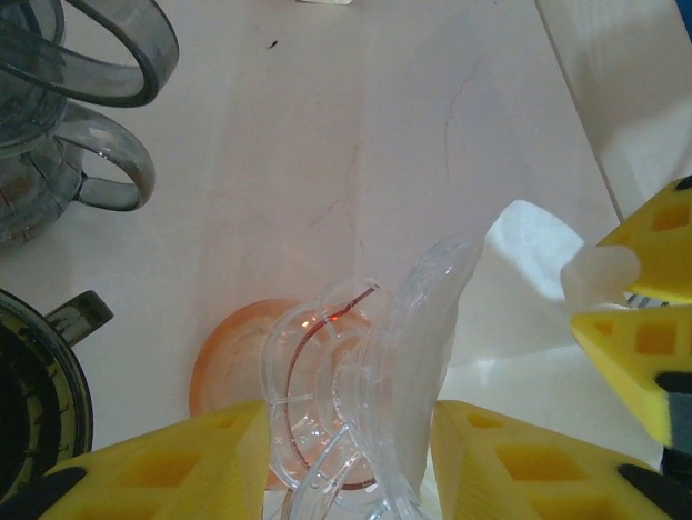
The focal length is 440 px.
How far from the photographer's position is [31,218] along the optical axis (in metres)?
0.186

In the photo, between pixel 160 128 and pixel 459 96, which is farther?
pixel 459 96

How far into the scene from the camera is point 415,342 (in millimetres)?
104

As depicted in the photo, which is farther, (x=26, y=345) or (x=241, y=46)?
(x=241, y=46)

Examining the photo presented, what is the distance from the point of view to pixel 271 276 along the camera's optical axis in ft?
0.908

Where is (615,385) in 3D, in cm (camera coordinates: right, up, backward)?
(7.9, -3.7, -12.7)

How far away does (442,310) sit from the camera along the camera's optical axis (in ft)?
0.352

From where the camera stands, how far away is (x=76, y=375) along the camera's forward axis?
5.43 inches

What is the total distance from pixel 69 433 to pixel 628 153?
71.3 centimetres

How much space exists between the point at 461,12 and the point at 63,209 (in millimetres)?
452

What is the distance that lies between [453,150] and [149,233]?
0.942 feet

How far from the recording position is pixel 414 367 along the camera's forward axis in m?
0.102

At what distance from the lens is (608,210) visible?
1.912 feet

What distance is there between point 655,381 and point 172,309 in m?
0.215

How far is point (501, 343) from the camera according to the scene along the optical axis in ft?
0.524

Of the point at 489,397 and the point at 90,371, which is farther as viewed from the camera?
the point at 90,371

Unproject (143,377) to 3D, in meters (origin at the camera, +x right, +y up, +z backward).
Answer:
(-0.104, -0.060, -0.222)
